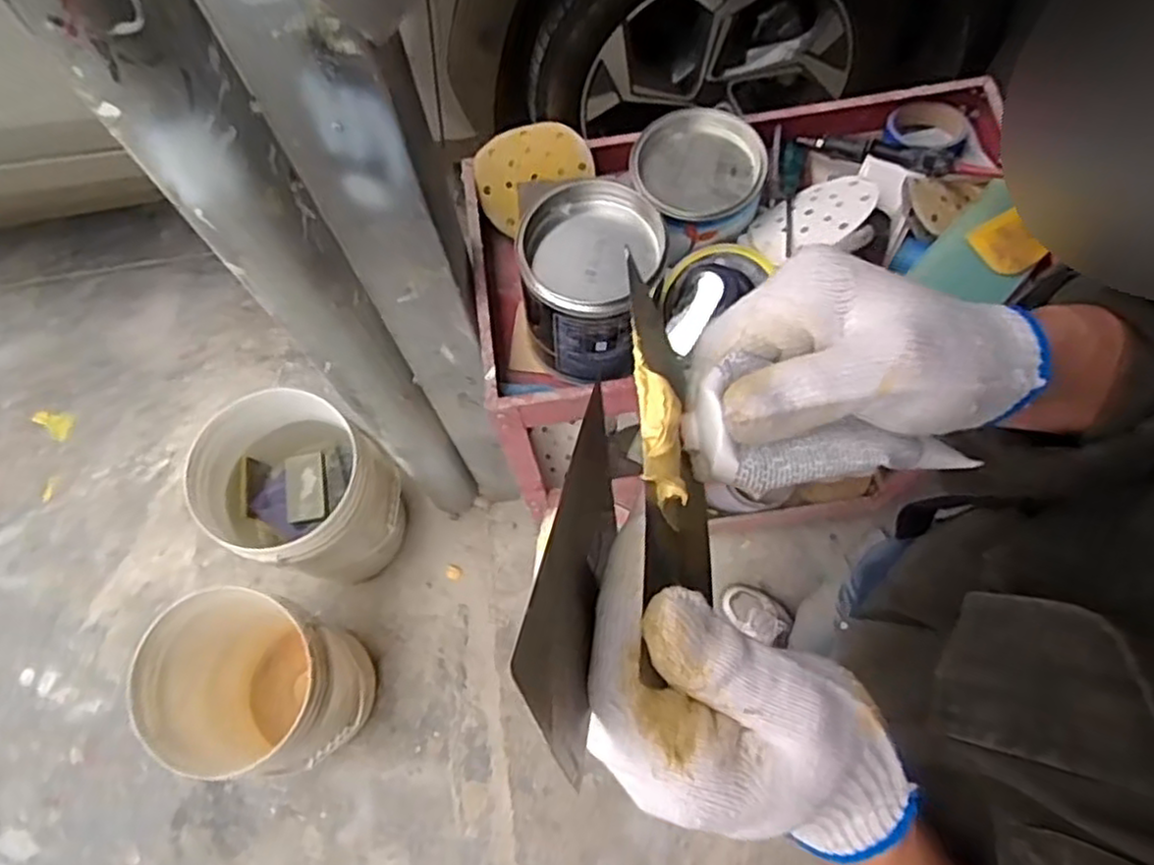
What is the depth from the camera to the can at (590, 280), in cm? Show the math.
Opposite edges: (589, 178), (589, 384)
Real span parallel to the image plane ≈ 22.0 cm
Span in pixels = 384 - 178 = 206 px
Focal length ≈ 710 px
Distance from the camera = focal length · real span / span in pixels = 710 · 22.0 / 206 = 75.8 cm
